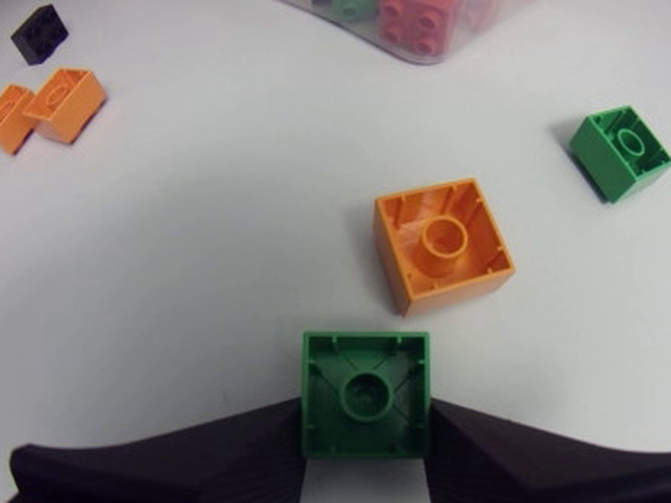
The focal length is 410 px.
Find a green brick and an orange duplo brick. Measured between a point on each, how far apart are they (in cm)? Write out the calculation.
Green brick: pixel (364, 375), depth: about 9.8 cm
Orange duplo brick: pixel (436, 207), depth: about 12.1 cm
Offset in the image plane: about 5.1 cm
Depth offset = 12.1 - 9.8 = 2.3 cm
Straight-line distance = sqrt(offset in the image plane^2 + depth offset^2) = sqrt(5.1^2 + 2.3^2) = 5.6 cm
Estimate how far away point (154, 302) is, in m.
0.123
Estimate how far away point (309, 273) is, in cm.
12.8
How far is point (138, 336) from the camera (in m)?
0.120
